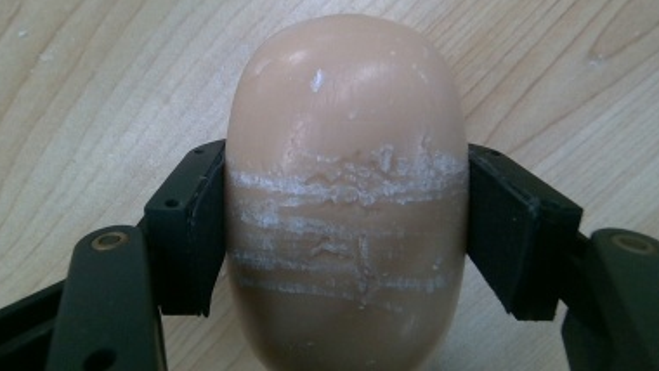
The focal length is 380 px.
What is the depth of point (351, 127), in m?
0.071
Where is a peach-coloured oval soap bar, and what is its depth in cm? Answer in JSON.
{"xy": [345, 205], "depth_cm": 7.1}
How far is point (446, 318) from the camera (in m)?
0.079
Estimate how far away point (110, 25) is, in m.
0.114
